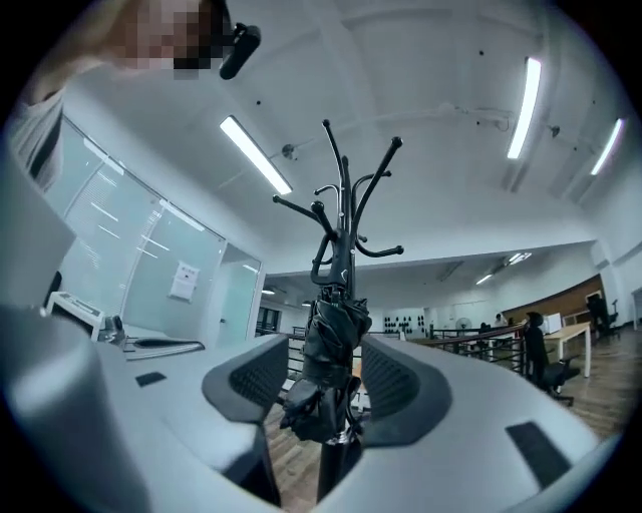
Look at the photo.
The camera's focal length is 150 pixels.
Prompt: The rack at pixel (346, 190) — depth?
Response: 40.2 cm

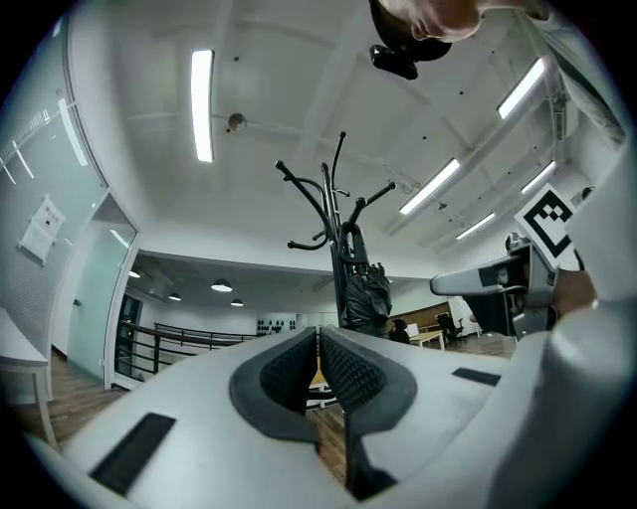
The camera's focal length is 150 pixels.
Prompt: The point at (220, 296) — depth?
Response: 468.9 cm

